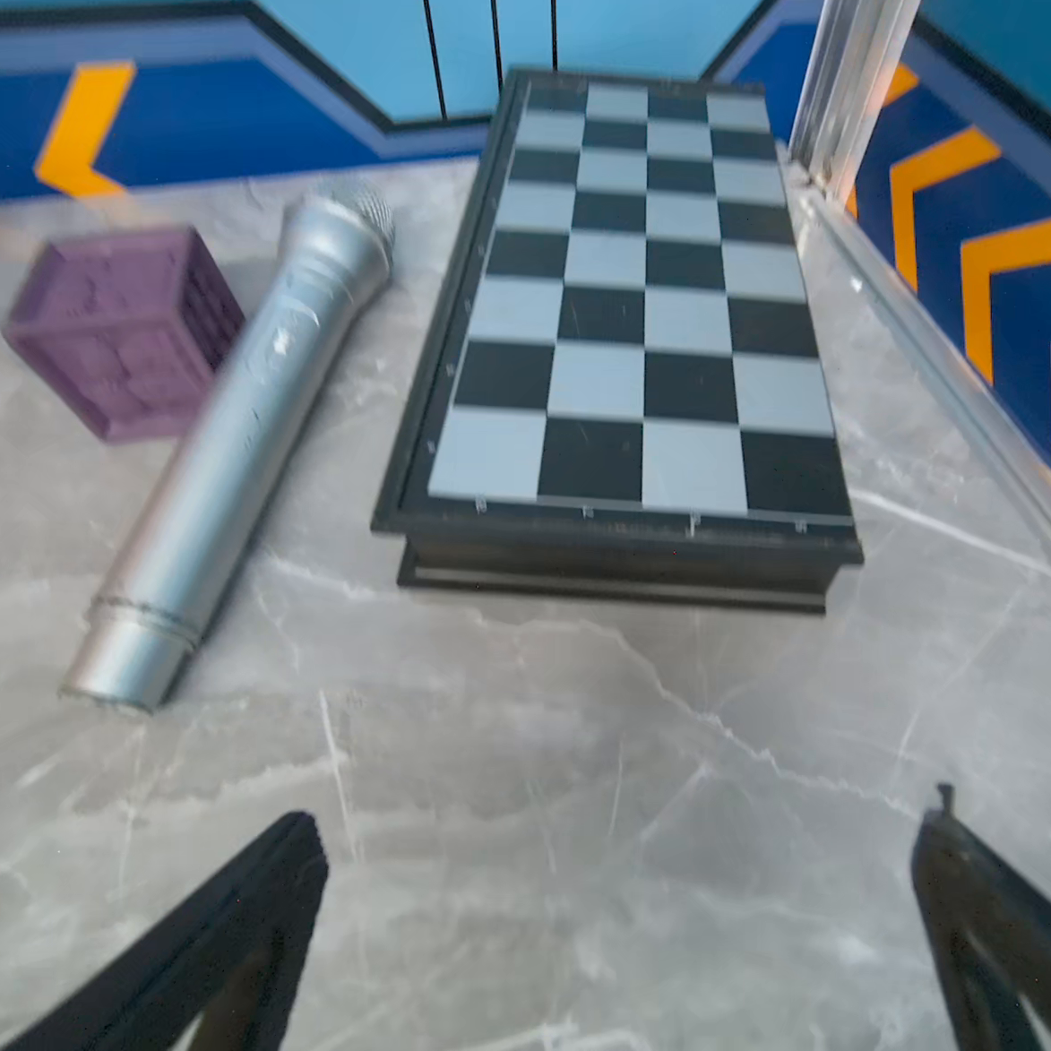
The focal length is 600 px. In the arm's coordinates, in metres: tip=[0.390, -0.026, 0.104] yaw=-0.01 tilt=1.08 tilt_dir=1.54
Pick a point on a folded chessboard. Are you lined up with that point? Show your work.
Folded chessboard: pixel (636, 330)
Spot straight below the gripper: (602, 896)
Gap right in the image ~ 0.009 m
Gap up in the image ~ 0.179 m
Image right, in the arm's axes = (cos(yaw), sin(yaw)) = (cos(-0.01), sin(-0.01)) = (1.000, -0.010)
Image up, in the arm's axes = (-sin(yaw), cos(yaw)) = (0.010, 1.000)
Move = gap right * image right + gap up * image up = 0.009 * (1.000, -0.010) + 0.179 * (0.010, 1.000) = (0.011, 0.179) m
New position = tip + move = (0.390, -0.026) + (0.011, 0.179) = (0.401, 0.153) m
Distance to move = sqrt(0.011**2 + 0.179**2) = 0.179 m
Lined up (within 0.02 m)? 0.179 >= 0.02, so no
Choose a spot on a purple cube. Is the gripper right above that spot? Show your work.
Purple cube: pixel (124, 330)
Spot straight below the gripper: (602, 896)
Gap right in the image ~ -0.179 m
Gap up in the image ~ 0.158 m
Image right, in the arm's axes = (cos(yaw), sin(yaw)) = (cos(-0.01), sin(-0.01)) = (1.000, -0.010)
Image up, in the arm's axes = (-sin(yaw), cos(yaw)) = (0.010, 1.000)
Move = gap right * image right + gap up * image up = -0.179 * (1.000, -0.010) + 0.158 * (0.010, 1.000) = (-0.177, 0.160) m
New position = tip + move = (0.390, -0.026) + (-0.177, 0.160) = (0.213, 0.134) m
Distance to move = sqrt((-0.177)**2 + 0.160**2) = 0.239 m
Lined up (within 0.02 m)? 0.239 >= 0.02, so no
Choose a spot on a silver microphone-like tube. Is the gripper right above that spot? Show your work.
Silver microphone-like tube: pixel (236, 451)
Spot straight below the gripper: (602, 896)
Gap right in the image ~ -0.133 m
Gap up in the image ~ 0.123 m
Image right, in the arm's axes = (cos(yaw), sin(yaw)) = (cos(-0.01), sin(-0.01)) = (1.000, -0.010)
Image up, in the arm's axes = (-sin(yaw), cos(yaw)) = (0.010, 1.000)
Move = gap right * image right + gap up * image up = -0.133 * (1.000, -0.010) + 0.123 * (0.010, 1.000) = (-0.132, 0.124) m
New position = tip + move = (0.390, -0.026) + (-0.132, 0.124) = (0.258, 0.098) m
Distance to move = sqrt((-0.132)**2 + 0.124**2) = 0.181 m
Lined up (within 0.02 m)? 0.181 >= 0.02, so no
